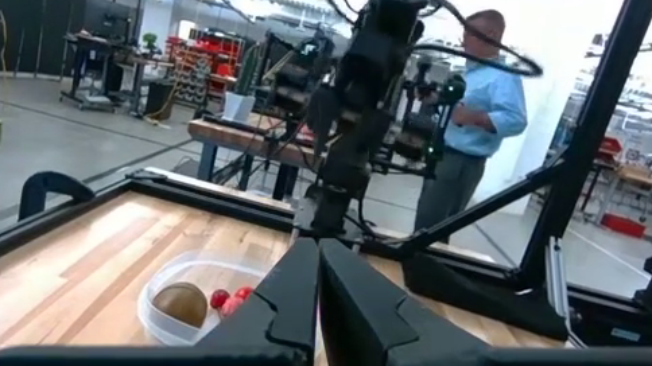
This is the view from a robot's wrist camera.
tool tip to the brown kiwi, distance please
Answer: 0.318 meters.
